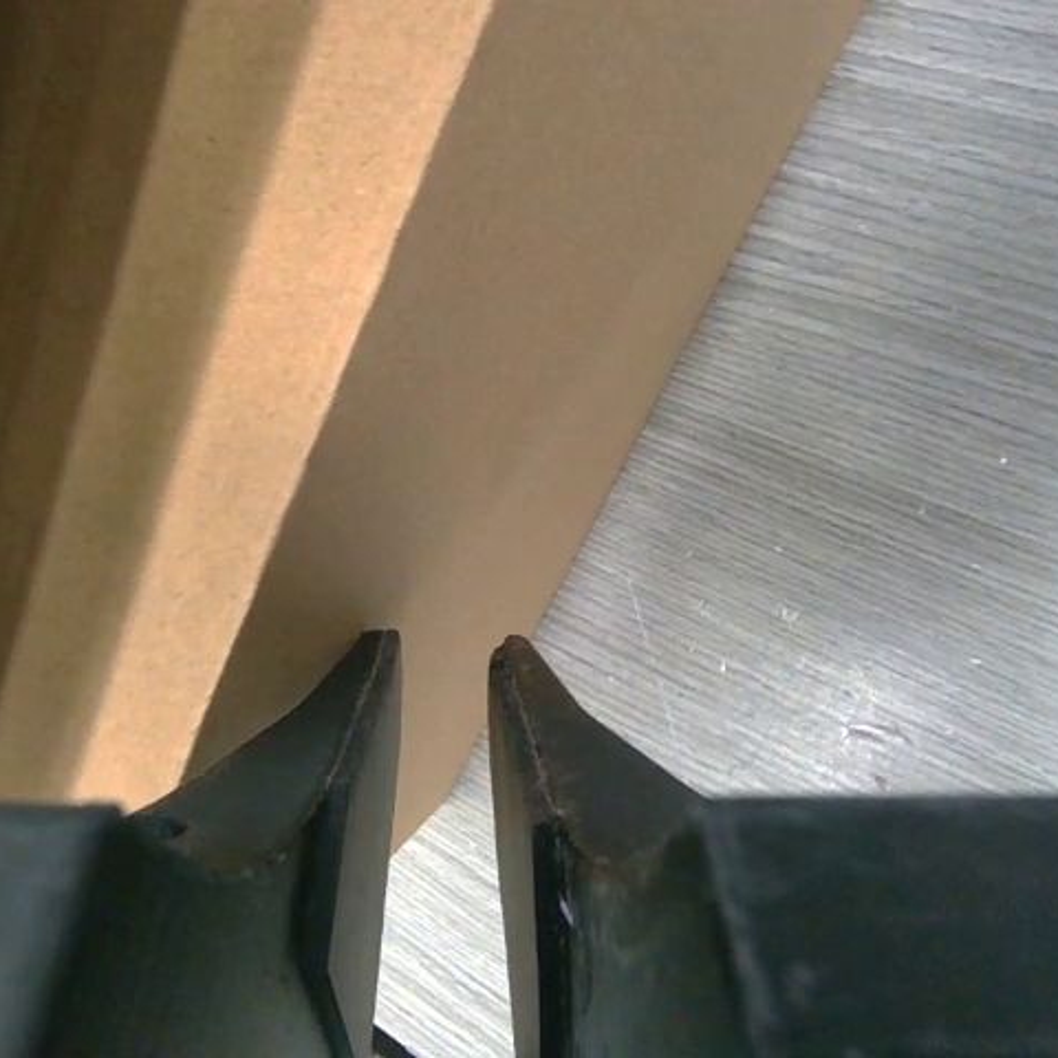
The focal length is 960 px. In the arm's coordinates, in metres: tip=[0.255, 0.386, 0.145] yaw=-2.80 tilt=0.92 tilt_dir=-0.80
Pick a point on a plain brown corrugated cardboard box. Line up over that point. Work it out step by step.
Plain brown corrugated cardboard box: pixel (309, 243)
Where the gripper would land: (673, 577)
Error right in the picture ≈ 0.004 m
Error up in the picture ≈ 0.056 m
Picture right, in the arm's axes = (cos(yaw), sin(yaw)) = (cos(-2.80), sin(-2.80)) = (-0.942, -0.335)
Picture up, in the arm's axes = (-sin(yaw), cos(yaw)) = (0.335, -0.942)
Move = error right × picture right + error up × picture up = 0.004 × (-0.942, -0.335) + 0.056 × (0.335, -0.942) = (0.015, -0.054) m
Target = tip + move = (0.255, 0.386) + (0.015, -0.054) = (0.270, 0.332) m
Length of the move = √(0.015² + (-0.054)²) = 0.056 m
Lined up before the move (within 0.02 m)? 0.056 ≥ 0.02, so no
